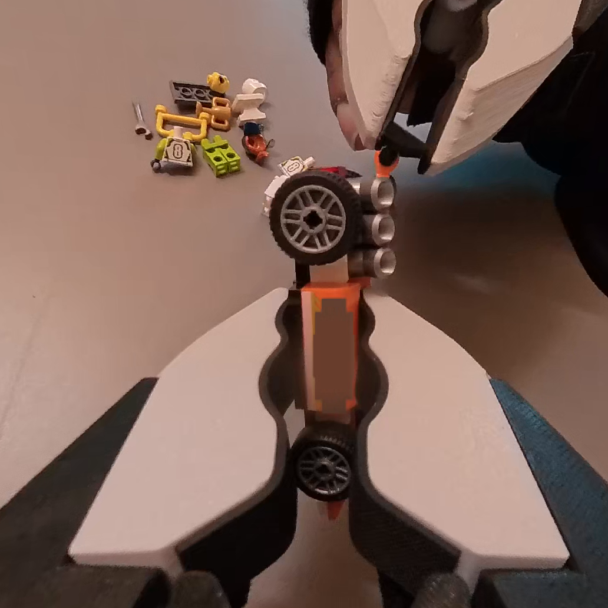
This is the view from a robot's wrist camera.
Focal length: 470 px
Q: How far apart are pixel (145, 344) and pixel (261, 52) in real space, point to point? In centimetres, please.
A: Estimated: 22.8 cm.
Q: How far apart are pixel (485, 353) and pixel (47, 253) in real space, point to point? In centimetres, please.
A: Estimated: 22.3 cm.
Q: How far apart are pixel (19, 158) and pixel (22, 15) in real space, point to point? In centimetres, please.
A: Estimated: 11.5 cm.
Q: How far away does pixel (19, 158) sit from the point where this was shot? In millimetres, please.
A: The depth is 252 mm.
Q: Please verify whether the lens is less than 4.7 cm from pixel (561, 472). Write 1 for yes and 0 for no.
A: 0
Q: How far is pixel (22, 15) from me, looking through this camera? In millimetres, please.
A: Close to 305 mm.
